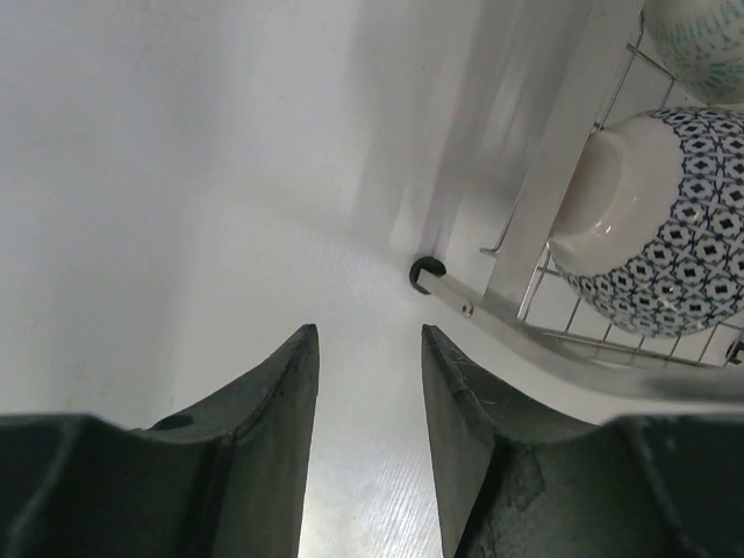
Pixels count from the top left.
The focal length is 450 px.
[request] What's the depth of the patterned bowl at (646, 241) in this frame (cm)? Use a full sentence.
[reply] The range from the camera to the patterned bowl at (646, 241) is 18.4 cm.
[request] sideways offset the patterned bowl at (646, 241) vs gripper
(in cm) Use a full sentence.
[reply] The arm's lateral step to align the jaws with the patterned bowl at (646, 241) is 11.4 cm right.
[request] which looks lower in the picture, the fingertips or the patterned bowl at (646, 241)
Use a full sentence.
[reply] The fingertips are lower in the picture.
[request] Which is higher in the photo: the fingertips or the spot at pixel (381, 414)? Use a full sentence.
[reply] In the photo, the fingertips appear higher than the spot at pixel (381, 414).
